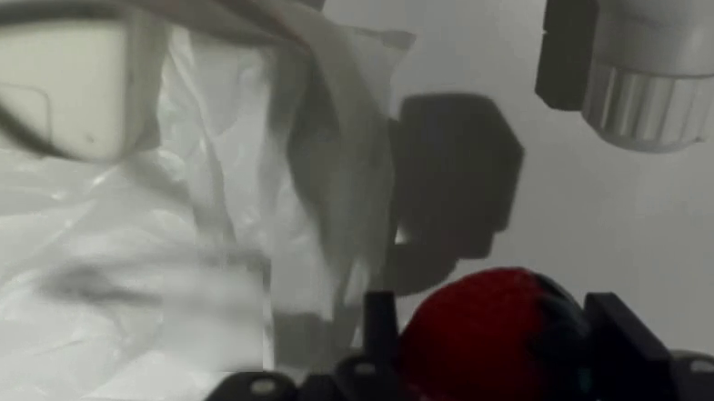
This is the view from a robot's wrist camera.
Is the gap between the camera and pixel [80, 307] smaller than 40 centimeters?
yes

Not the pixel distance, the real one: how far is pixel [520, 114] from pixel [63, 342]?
16.0 centimeters

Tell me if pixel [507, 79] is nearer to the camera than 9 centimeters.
no

